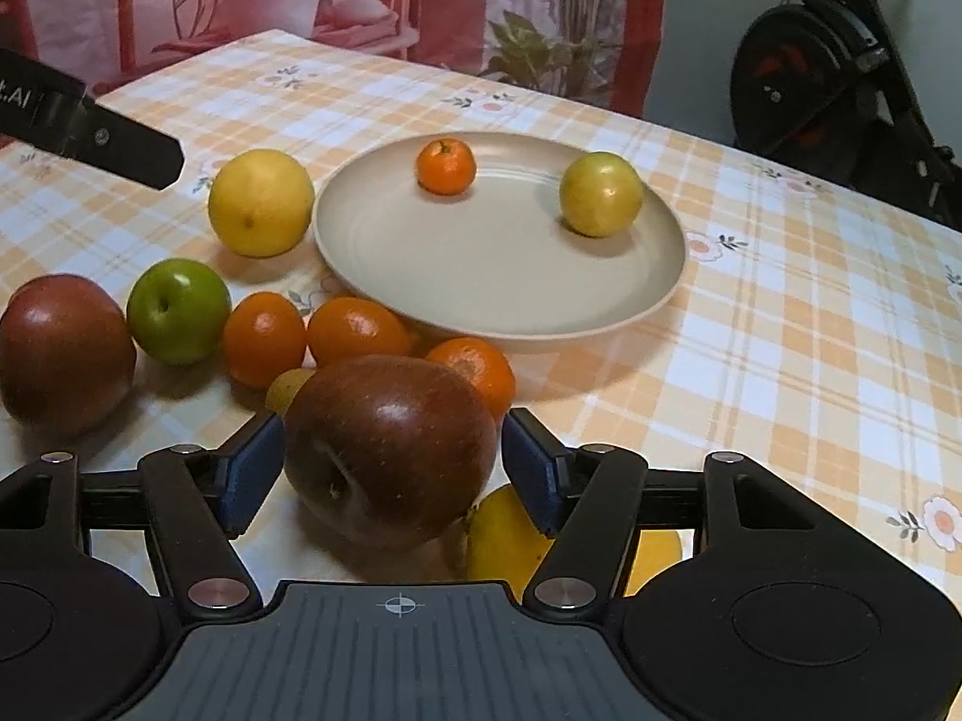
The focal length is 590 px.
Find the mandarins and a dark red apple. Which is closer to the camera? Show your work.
Mandarins: pixel (358, 332), depth ≈ 22.6 cm
Dark red apple: pixel (389, 444), depth ≈ 12.8 cm
Depths: 12.8 < 22.6
Answer: dark red apple
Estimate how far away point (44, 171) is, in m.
0.40
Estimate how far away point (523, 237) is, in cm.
31.8
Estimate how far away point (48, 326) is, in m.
0.19
